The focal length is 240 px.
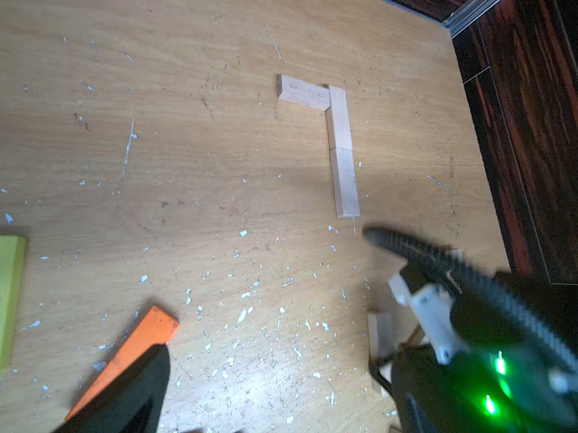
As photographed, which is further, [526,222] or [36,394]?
[526,222]

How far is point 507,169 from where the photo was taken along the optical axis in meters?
0.565

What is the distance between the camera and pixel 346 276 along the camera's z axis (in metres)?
0.324

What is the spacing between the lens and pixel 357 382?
30.3cm

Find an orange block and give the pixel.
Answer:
(145,345)

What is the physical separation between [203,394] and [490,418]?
0.214 m

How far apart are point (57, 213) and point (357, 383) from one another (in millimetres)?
356

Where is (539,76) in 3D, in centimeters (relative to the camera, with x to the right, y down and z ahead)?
(49.8, -26.3, 52.0)

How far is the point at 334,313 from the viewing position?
30.5cm

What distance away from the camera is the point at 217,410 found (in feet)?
0.732

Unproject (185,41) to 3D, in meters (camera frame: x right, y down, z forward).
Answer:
(-0.121, -0.189, 0.275)

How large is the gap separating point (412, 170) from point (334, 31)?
0.828 ft

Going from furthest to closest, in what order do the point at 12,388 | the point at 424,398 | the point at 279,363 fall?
the point at 279,363, the point at 12,388, the point at 424,398

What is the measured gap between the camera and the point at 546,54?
510mm

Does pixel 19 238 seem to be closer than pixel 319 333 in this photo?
Yes

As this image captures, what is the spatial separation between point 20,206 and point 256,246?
0.669 feet

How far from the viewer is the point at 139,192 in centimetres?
22.4

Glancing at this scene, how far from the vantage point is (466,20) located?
612mm
